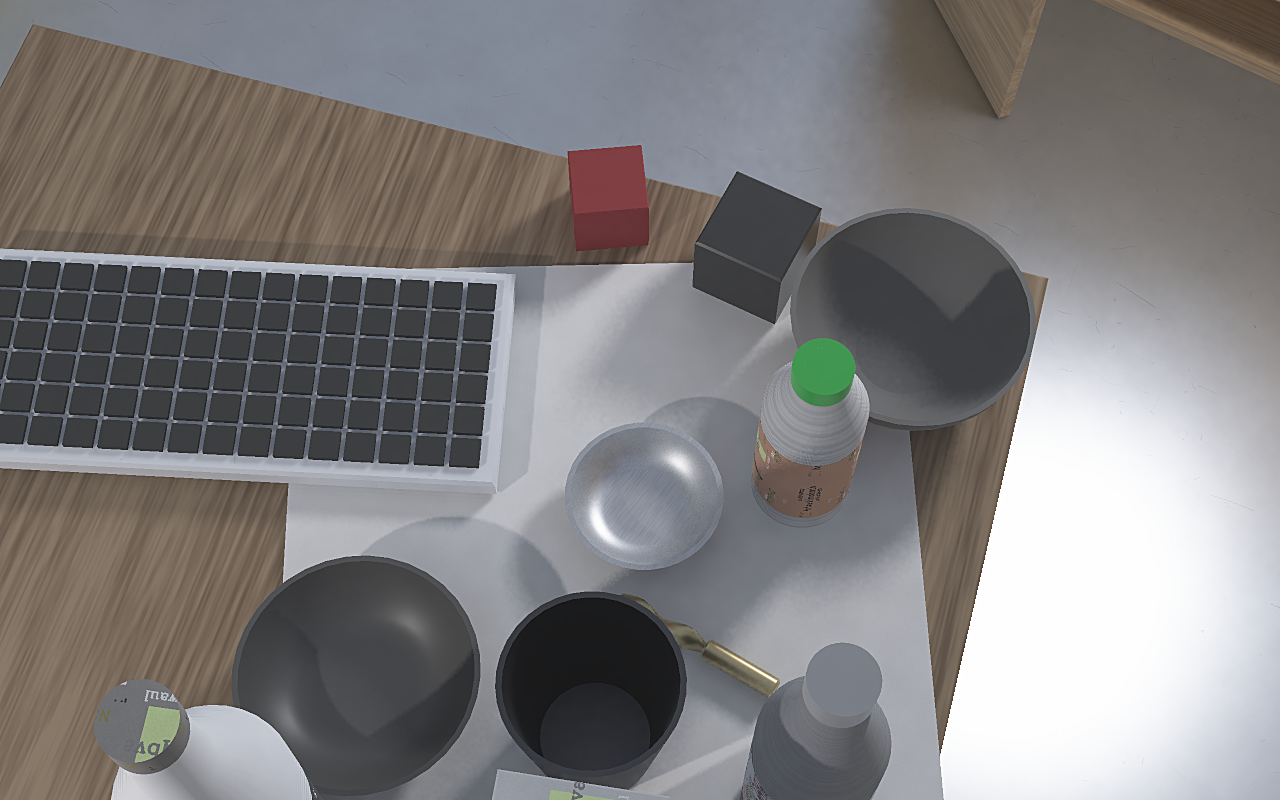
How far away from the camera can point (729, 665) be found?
0.970 metres

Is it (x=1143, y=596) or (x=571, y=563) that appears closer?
(x=571, y=563)

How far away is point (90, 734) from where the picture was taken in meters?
0.967

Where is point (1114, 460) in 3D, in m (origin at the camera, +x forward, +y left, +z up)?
(2.062, -0.519, -0.066)

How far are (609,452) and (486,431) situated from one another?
6.8 cm

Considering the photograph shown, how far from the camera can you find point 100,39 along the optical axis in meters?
2.294

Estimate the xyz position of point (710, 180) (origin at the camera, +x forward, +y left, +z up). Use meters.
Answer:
(2.211, -0.083, 0.258)

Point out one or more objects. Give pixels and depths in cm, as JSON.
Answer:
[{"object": "bowl", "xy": [918, 314], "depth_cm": 106.3}, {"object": "block", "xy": [755, 246], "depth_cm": 102.6}]

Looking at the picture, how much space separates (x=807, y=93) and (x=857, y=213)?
17.4 cm

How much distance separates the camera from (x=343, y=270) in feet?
3.488

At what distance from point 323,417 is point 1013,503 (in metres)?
1.175

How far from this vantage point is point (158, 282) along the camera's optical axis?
1.059m

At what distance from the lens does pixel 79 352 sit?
1041 mm

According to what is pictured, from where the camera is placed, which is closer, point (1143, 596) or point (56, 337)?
point (56, 337)

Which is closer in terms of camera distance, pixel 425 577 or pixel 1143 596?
pixel 425 577

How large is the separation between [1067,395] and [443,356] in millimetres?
1208

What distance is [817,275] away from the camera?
104.0 cm

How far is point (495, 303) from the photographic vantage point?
41.51 inches
